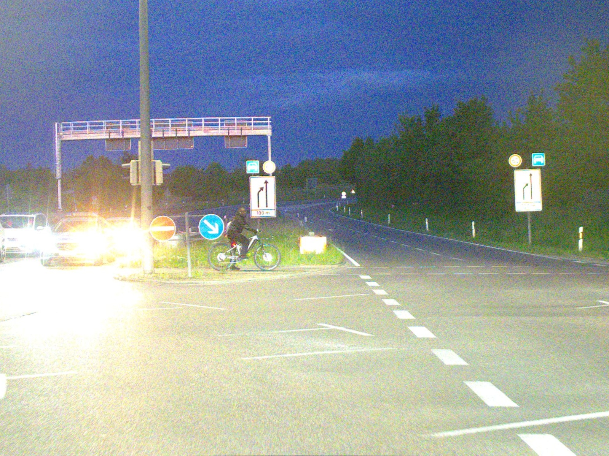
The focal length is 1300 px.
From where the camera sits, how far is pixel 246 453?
27.5ft

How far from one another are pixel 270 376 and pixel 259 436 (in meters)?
3.54

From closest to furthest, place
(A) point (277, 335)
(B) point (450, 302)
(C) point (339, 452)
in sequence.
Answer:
(C) point (339, 452), (A) point (277, 335), (B) point (450, 302)

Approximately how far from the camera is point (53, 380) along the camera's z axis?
12.2 meters

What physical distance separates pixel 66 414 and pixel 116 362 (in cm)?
369

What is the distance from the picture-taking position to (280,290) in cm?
2619

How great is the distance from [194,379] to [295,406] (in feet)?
6.12

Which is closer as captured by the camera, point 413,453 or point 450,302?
point 413,453

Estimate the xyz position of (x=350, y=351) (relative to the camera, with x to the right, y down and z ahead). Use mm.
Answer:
(523, 1401, 14881)

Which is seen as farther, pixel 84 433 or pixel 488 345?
pixel 488 345

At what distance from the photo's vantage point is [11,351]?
1462 centimetres

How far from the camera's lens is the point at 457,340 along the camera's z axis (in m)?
16.2

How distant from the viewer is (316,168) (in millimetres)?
63527

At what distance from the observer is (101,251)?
1558 inches

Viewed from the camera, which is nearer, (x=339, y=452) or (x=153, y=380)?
(x=339, y=452)

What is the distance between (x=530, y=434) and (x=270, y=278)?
21.2 metres

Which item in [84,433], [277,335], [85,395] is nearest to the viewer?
[84,433]

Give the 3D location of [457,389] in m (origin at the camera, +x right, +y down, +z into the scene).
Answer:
(1.38, 1.45, 11.79)

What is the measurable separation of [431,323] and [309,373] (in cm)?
623

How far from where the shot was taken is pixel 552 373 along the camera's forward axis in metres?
12.8

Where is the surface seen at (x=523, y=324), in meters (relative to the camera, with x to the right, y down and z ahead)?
(3.11, 1.37, 18.53)

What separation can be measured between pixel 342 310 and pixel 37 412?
36.3 ft

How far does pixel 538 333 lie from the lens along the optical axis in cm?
1725
